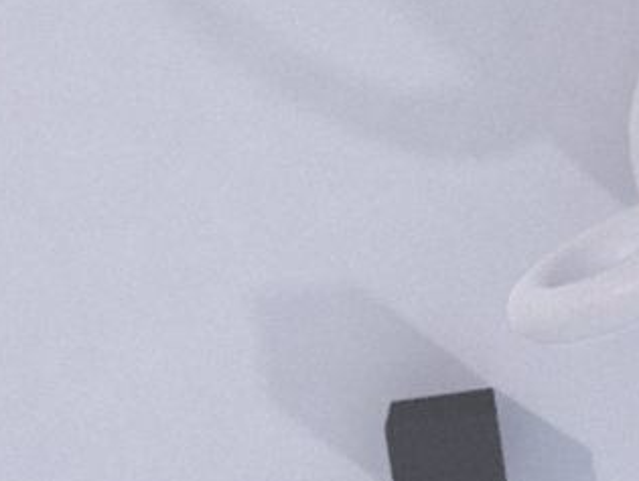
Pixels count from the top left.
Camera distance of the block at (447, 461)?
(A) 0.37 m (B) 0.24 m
(B)
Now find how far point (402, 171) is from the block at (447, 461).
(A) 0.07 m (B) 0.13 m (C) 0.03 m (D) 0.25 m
(A)
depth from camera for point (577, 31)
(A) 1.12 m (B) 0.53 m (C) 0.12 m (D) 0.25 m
(D)
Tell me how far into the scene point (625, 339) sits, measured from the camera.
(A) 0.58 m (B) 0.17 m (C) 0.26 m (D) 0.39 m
(C)
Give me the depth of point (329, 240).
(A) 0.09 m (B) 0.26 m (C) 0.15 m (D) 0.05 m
(B)
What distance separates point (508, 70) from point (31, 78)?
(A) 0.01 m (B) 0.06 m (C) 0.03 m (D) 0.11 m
(D)
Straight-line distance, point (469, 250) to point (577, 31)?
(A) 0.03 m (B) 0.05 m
(B)
